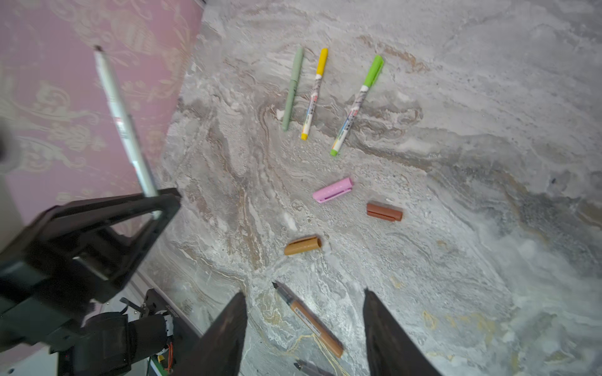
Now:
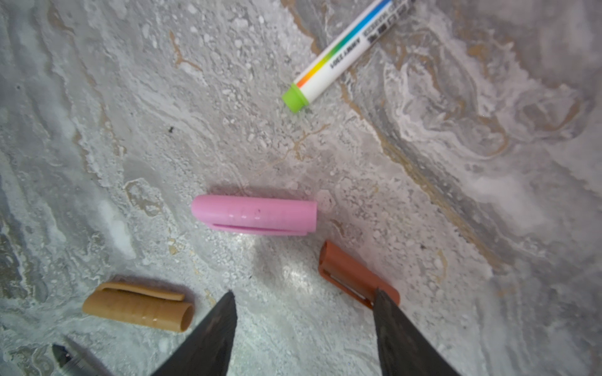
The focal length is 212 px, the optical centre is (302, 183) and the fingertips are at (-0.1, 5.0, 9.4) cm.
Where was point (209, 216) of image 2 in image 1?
[317, 197]
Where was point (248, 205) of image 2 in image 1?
[327, 188]
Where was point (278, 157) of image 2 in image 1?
[334, 171]
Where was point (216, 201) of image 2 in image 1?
[319, 191]
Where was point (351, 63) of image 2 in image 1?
[344, 136]
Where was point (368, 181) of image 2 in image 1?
[364, 164]
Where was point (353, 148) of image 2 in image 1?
[355, 157]
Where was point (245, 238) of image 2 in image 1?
[331, 204]
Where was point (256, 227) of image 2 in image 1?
[333, 194]
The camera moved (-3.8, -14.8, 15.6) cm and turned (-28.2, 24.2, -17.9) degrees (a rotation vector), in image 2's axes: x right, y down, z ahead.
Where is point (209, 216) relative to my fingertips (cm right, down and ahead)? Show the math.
Match in image 1: (317, 197)
Lens distortion: small
With the camera's turn undone = (317, 197) rotated by (28.2, -24.2, 17.9) degrees = (233, 73)
Parallax in y = 73 - 216 = -143 px
Pixels from centre = 73 - 183 = -110 px
Depth = (focal length * move down - pixels from centre * move ahead) / parallax = (212 * (-14.8) - (-110) * 15.6) / (-143) = (-3137.6 - (-1716)) / (-143) = -1421.6 / (-143) = 9.9 cm
Right of the camera = (x - centre x) * depth / focal length = (209 - 302) * 9.9 / 212 = -4.3 cm
Down from the camera = (y - centre y) * depth / focal length = (216 - 183) * 9.9 / 212 = 1.5 cm
From the fingertips = (right, down, depth) - fingertips = (-4.3, 1.5, 9.9) - (-0.1, 5.0, 9.4) = (-4.2, -3.5, 0.5) cm
Between the fingers? no
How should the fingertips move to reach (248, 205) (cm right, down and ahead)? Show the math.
Match in image 1: (327, 188)
Lens distortion: small
With the camera's turn undone = (327, 188) rotated by (28.2, -24.2, 17.9) degrees = (248, 67)
Parallax in y = 67 - 205 = -138 px
Pixels from centre = 67 - 183 = -116 px
Depth = (focal length * move down - pixels from centre * move ahead) / parallax = (212 * (-14.8) - (-116) * 15.6) / (-138) = (-3137.6 - (-1809.6)) / (-138) = -1328 / (-138) = 9.6 cm
Right of the camera = (x - centre x) * depth / focal length = (248 - 302) * 9.6 / 212 = -2.4 cm
Down from the camera = (y - centre y) * depth / focal length = (205 - 183) * 9.6 / 212 = 1.0 cm
From the fingertips = (right, down, depth) - fingertips = (-2.4, 1.0, 9.6) - (-0.1, 5.0, 9.4) = (-2.3, -4.0, 0.2) cm
Between the fingers? no
